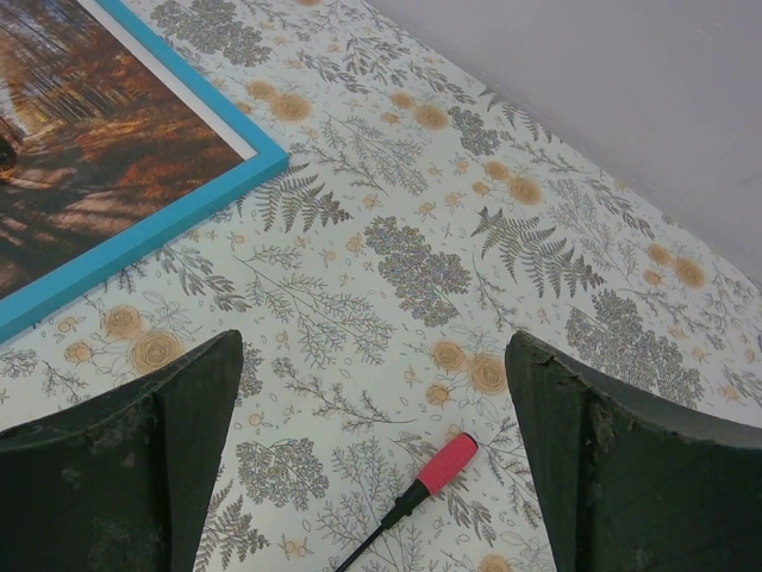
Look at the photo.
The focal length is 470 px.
Q1. To grab the red-handled screwdriver, do I steer left or right? Tell me briefly.
A1. To grasp the red-handled screwdriver, the jaws have to slide right.

Q2. Distance from the jaw tips to the red-handled screwdriver along the approach axis? Tell me briefly.
A2. The approach-axis offset between the TCP and the red-handled screwdriver is 5.2 cm.

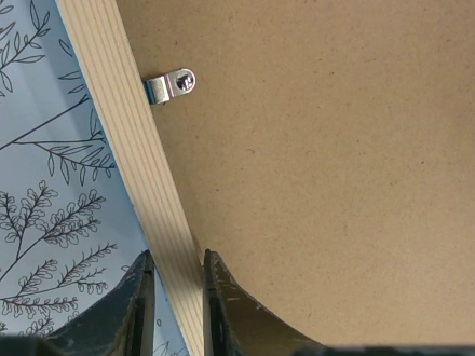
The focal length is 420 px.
Q3. Distance from the jaw tips to the small metal clip along the approach axis? Tell me briefly.
A3. The approach-axis offset between the TCP and the small metal clip is 2.9 cm.

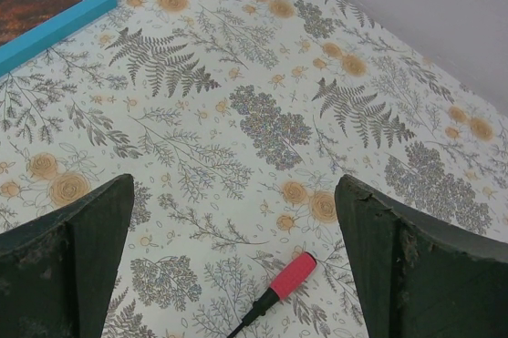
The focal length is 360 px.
Q4. Distance from the jaw tips to the red-handled screwdriver along the approach axis? Tell me briefly.
A4. The approach-axis offset between the TCP and the red-handled screwdriver is 5.1 cm.

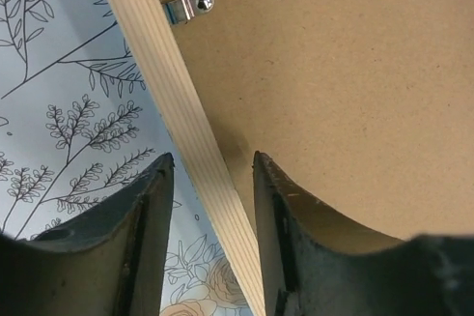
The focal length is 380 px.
Q5. Distance from the jaw tips to the small metal clip along the approach axis? Tell me briefly.
A5. The approach-axis offset between the TCP and the small metal clip is 2.7 cm.

